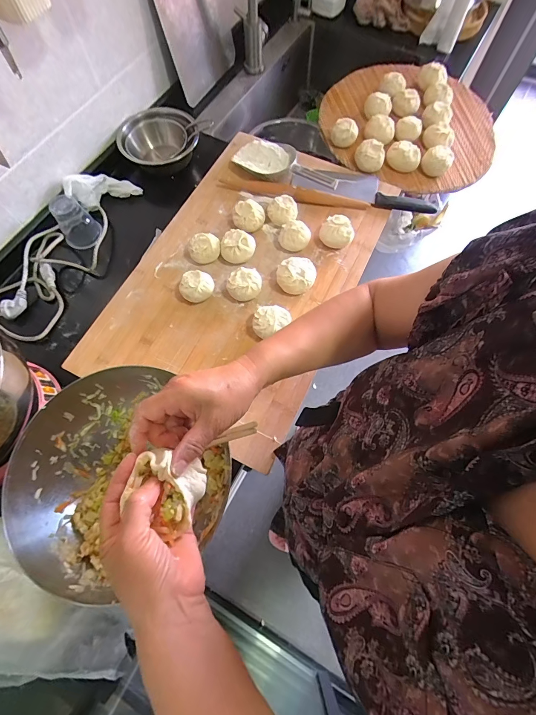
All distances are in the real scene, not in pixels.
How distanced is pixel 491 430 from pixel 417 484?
2.62 inches

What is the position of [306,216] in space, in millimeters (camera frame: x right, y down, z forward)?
(81, -297, 690)

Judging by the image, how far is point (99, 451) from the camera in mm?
511

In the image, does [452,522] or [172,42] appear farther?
[172,42]

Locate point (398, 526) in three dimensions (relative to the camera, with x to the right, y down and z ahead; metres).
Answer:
(0.085, 0.110, 0.213)

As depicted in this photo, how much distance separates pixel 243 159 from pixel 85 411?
58.5 cm

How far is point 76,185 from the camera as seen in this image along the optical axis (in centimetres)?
65.3

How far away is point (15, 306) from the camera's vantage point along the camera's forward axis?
59.6 cm

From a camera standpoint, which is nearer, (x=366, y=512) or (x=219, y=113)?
(x=366, y=512)

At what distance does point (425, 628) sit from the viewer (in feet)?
0.62

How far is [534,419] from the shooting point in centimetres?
16.4

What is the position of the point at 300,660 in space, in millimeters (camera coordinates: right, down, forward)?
(98, 906, 982)

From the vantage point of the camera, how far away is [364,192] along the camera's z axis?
693 mm

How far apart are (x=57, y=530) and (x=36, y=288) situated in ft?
1.46

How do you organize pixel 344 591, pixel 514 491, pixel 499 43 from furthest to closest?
pixel 499 43, pixel 344 591, pixel 514 491

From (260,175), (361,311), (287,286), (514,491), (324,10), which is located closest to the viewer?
(514,491)

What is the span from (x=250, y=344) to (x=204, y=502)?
0.869 feet

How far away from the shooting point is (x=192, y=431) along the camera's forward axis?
28.6 cm

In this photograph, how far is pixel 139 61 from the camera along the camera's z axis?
2.221 feet

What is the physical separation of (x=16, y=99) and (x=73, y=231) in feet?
0.67

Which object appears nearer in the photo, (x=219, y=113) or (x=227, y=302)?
(x=227, y=302)

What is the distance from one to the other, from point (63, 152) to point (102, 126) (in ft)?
0.34

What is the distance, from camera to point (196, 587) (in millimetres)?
251
